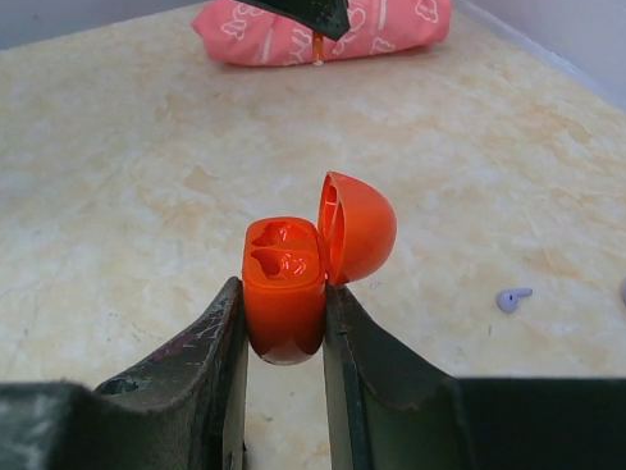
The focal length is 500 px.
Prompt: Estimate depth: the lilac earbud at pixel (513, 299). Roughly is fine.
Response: 39 centimetres from the camera.

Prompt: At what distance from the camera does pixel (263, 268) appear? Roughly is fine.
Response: It's about 13 centimetres away.

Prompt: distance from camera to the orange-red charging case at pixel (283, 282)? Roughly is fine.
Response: Close to 12 centimetres.

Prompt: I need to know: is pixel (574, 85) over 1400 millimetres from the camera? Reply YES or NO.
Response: NO

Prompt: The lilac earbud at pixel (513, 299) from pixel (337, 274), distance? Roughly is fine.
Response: I get 31 centimetres.

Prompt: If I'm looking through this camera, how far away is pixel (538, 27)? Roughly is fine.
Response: Around 64 centimetres.

